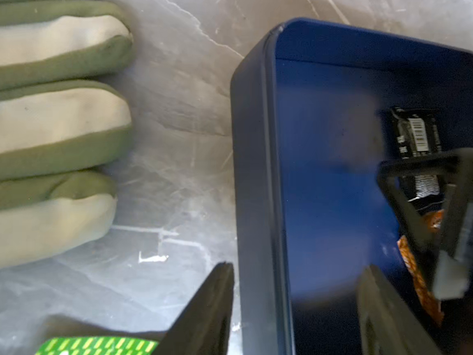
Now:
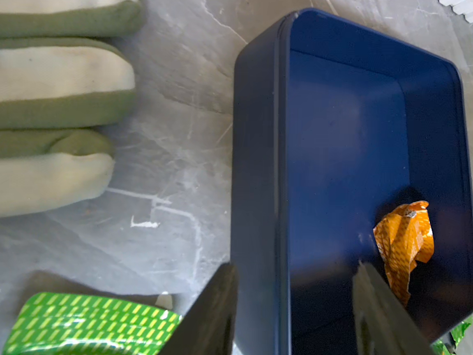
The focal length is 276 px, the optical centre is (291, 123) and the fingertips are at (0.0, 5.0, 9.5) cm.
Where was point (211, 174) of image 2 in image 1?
[217, 200]
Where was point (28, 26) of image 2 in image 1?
[21, 76]
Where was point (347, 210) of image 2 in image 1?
[364, 224]
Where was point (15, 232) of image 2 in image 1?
[26, 278]
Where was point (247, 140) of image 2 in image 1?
[244, 162]
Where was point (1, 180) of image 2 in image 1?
[5, 231]
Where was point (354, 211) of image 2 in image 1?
[372, 224]
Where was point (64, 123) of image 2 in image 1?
[62, 167]
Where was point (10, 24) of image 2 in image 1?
[4, 77]
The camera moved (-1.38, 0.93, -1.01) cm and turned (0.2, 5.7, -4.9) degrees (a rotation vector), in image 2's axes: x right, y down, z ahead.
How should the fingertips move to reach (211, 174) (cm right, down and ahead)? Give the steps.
Same point in image 1: (217, 200)
Lens distortion: small
With the camera's turn undone = (217, 200) rotated by (-0.2, -5.7, 4.9) degrees = (180, 196)
Disparity in x = 180 − 211 = -31 px
Pixels from centre = 180 − 291 = -111 px
Depth = (focal length × move right − pixels from centre × move ahead) / disparity = (276 × (-1.38) − (-111) × (-1.01)) / (-31) = (-380.88 − 112.11) / (-31) = -492.99 / (-31) = 15.9 cm
Right of the camera = (x − centre x) × depth / focal length = (211 − 291) × 15.9 / 276 = -4.6 cm
Down from the camera = (y − centre y) × depth / focal length = (174 − 123) × 15.9 / 276 = 2.9 cm
Offset = (right, down, depth) − fingertips = (-4.6, 2.9, 15.9) − (0.0, 5.0, 9.5) = (-4.6, -2.1, 6.4) cm
Would the fingertips close on that exact spot? no
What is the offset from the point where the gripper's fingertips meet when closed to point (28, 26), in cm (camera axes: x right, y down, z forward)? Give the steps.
Same point in image 1: (21, 76)
Lens distortion: small
With the camera's turn undone = (21, 76) rotated by (-0.2, -5.7, 4.9) degrees = (-33, 45)
Disparity in x = -33 − 28 = -61 px
Pixels from centre = -33 − 291 = -324 px
Depth = (focal length × move right − pixels from centre × move ahead) / disparity = (276 × (-1.38) − (-324) × (-1.01)) / (-61) = (-380.88 − 327.24) / (-61) = -708.12 / (-61) = 11.6 cm
Right of the camera ≈ -11.1 cm
Down from the camera ≈ -3.8 cm
Offset = (right, down, depth) − fingertips = (-11.1, -3.8, 11.6) − (0.0, 5.0, 9.5) = (-11.1, -8.8, 2.1) cm
Would the fingertips close on that exact spot? no
